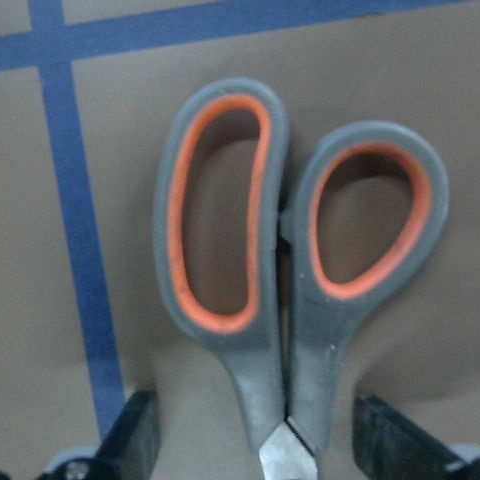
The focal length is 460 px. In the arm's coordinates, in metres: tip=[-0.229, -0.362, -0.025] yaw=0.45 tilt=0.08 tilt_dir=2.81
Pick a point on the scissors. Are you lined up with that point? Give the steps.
Scissors: at (285, 419)
Spot straight below the gripper: (254, 408)
Gap right in the picture ≈ 0.008 m
Gap up in the picture ≈ 0.007 m, after correcting for the viewing angle (in raw pixels, the point is below the landing spot)
Picture right, in the arm's axes = (cos(yaw), sin(yaw)) = (cos(0.45), sin(0.45)) = (0.900, 0.435)
Picture up, in the arm's axes = (-sin(yaw), cos(yaw)) = (-0.435, 0.900)
Move = gap right * picture right + gap up * picture up = 0.008 * (0.900, 0.435) + 0.007 * (-0.435, 0.900) = (0.004, 0.010) m
Target = tip + move = (-0.229, -0.362) + (0.004, 0.010) = (-0.225, -0.352) m
Length of the move = sqrt(0.004^2 + 0.010^2) = 0.011 m
Lined up (within 0.02 m)? 0.011 < 0.02, so yes
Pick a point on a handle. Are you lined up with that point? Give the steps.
Handle: at (243, 339)
Spot straight below the gripper: (254, 408)
Gap right in the picture ≈ -0.003 m
Gap up in the picture ≈ 0.033 m
Picture right, in the arm's axes = (cos(yaw), sin(yaw)) = (cos(0.45), sin(0.45)) = (0.900, 0.435)
Picture up, in the arm's axes = (-sin(yaw), cos(yaw)) = (-0.435, 0.900)
Move = gap right * picture right + gap up * picture up = -0.003 * (0.900, 0.435) + 0.033 * (-0.435, 0.900) = (-0.017, 0.028) m
Target = tip + move = (-0.229, -0.362) + (-0.017, 0.028) = (-0.246, -0.334) m
Length of the move = sqrt((-0.017)^2 + 0.028^2) = 0.033 m
Lined up (within 0.02 m)? 0.033 >= 0.02, so no
